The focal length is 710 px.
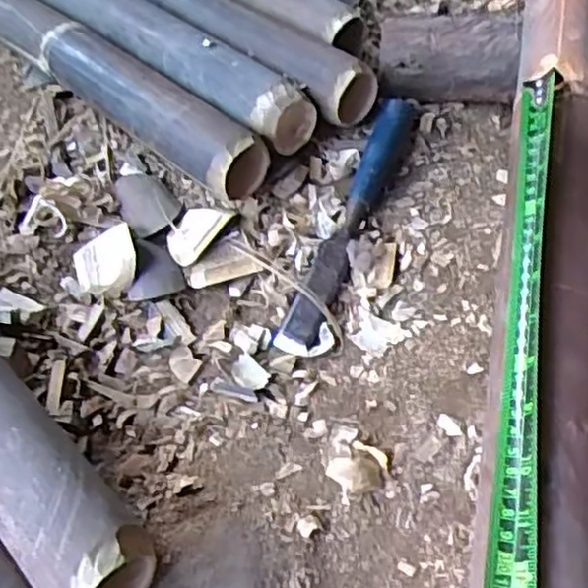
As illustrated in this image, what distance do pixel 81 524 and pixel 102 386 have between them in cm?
13.9

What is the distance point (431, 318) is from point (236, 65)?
25.0 centimetres

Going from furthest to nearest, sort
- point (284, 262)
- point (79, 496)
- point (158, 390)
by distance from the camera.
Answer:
point (284, 262)
point (158, 390)
point (79, 496)

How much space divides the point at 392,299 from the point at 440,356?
2.15 inches

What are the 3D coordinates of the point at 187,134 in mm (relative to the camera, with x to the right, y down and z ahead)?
(-78, -118, 524)

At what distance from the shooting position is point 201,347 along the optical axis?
491mm

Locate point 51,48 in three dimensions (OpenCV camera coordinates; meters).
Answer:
(-0.210, -0.213, 0.616)

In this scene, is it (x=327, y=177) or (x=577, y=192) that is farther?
(x=327, y=177)

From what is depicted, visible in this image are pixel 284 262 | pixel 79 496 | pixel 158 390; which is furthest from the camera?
pixel 284 262

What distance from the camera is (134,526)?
0.359 meters

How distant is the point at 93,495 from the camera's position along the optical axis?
36.5 centimetres

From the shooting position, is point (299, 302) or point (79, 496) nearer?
point (79, 496)

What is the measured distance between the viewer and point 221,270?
0.522 metres

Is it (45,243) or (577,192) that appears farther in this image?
(45,243)

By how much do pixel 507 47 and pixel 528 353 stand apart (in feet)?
0.982

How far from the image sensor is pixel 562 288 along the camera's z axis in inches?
15.18

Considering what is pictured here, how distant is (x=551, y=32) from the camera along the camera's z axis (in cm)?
49.5

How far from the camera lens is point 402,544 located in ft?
1.325

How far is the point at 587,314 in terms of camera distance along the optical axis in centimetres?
37.8

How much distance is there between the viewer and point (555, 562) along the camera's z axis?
31.8 cm

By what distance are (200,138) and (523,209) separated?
234 millimetres

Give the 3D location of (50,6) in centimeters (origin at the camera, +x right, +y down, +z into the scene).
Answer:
(-22.7, -26.9, 66.2)

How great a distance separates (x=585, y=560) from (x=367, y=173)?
0.312 metres
